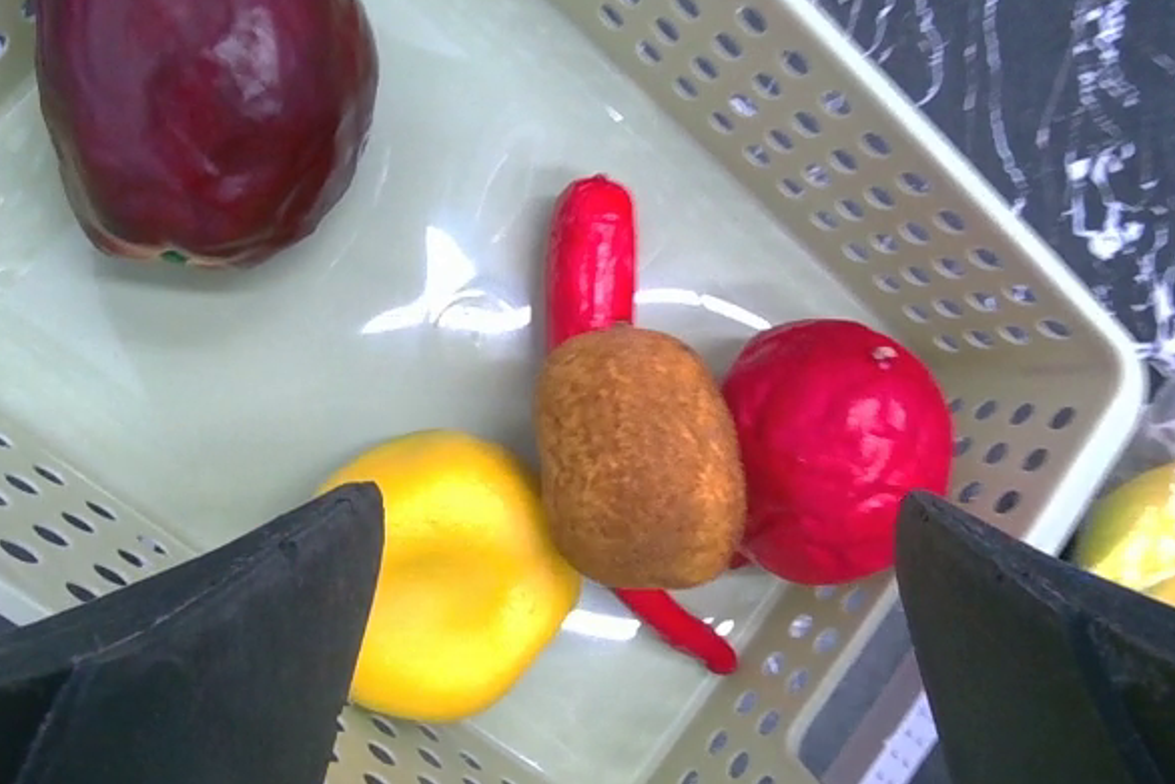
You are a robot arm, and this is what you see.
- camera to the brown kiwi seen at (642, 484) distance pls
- About 19.9 centimetres.
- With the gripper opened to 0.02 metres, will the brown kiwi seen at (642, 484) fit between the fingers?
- Nope.
